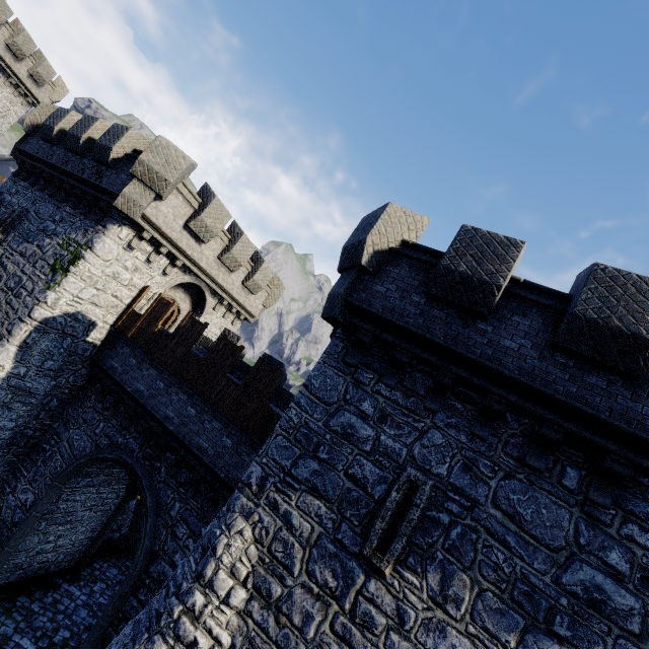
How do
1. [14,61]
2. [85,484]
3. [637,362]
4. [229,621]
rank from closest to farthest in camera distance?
1. [637,362]
2. [229,621]
3. [85,484]
4. [14,61]

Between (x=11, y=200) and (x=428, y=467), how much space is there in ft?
68.8

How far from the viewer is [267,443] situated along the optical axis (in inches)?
298

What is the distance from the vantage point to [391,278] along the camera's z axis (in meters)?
7.79

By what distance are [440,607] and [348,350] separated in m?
5.02

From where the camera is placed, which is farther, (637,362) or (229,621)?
(229,621)

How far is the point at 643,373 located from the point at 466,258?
3548 mm

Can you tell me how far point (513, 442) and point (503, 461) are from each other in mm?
421

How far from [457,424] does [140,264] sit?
13.6 meters

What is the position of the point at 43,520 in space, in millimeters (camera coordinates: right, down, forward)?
(-10799, 7530, 12453)

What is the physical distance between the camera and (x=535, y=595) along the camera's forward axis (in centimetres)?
531

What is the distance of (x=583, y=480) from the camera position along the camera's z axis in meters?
5.73

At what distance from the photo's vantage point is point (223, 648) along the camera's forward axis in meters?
6.11

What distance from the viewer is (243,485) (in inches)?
288

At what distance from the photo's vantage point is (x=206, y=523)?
10.3 metres

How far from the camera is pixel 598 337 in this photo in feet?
18.9

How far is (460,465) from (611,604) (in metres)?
2.74

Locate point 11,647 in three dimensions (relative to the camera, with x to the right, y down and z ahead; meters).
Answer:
(-10.33, 10.66, 10.71)

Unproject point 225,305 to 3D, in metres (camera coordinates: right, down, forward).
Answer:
(-5.80, -1.10, 19.05)

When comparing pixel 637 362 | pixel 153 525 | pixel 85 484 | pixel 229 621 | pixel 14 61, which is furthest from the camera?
pixel 14 61

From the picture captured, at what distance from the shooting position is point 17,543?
462 inches

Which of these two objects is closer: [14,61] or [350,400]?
[350,400]

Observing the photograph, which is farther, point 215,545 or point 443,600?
point 215,545
